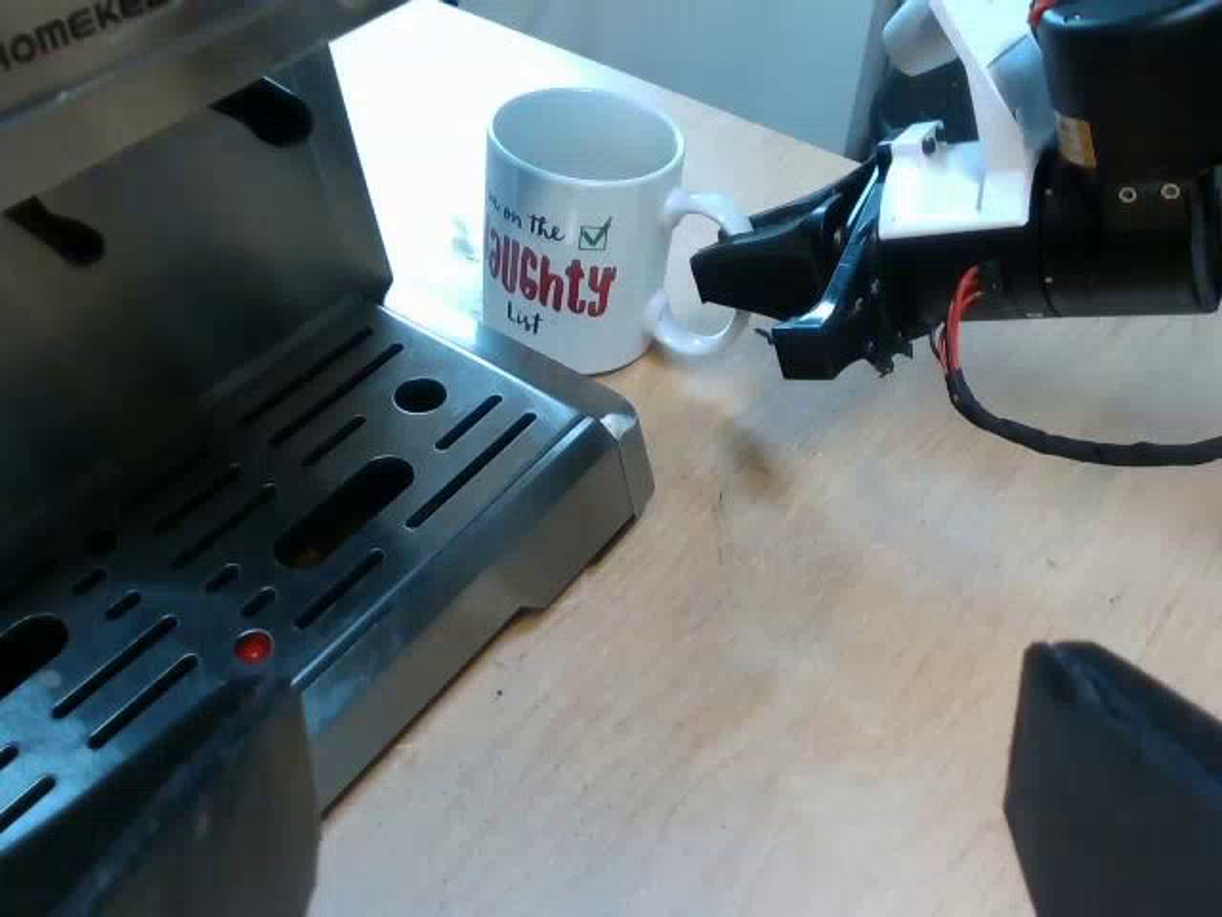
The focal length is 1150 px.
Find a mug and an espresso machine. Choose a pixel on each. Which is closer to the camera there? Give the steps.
Mug: pixel (571, 230), depth ≈ 43.8 cm
Espresso machine: pixel (172, 268), depth ≈ 36.7 cm
Compare the depths: 36.7 < 43.8
Closer to the camera: espresso machine
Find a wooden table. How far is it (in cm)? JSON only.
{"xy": [821, 631], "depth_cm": 42.4}
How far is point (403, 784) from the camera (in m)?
0.373
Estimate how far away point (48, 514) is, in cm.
36.5
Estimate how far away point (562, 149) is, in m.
0.495
